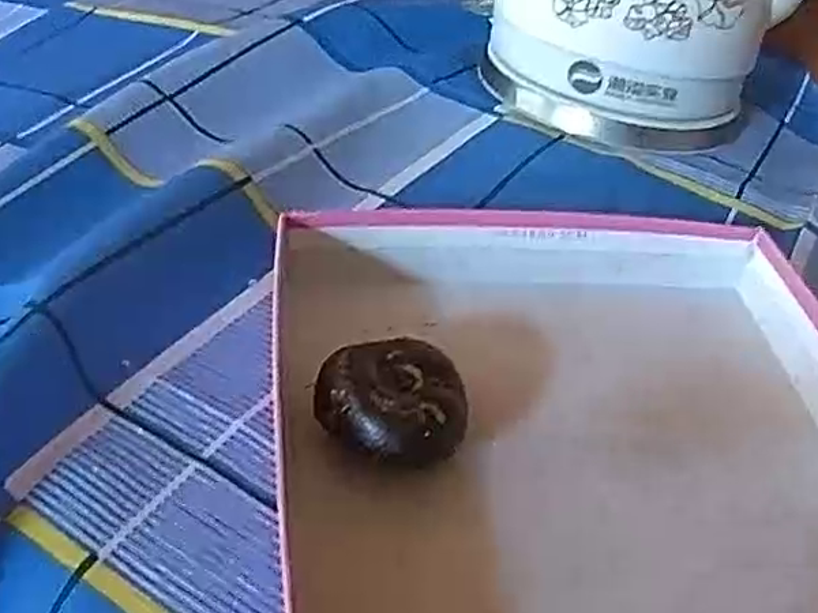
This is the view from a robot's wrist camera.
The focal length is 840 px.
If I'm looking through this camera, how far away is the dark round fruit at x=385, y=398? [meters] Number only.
0.226
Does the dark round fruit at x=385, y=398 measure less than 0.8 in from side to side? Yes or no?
no
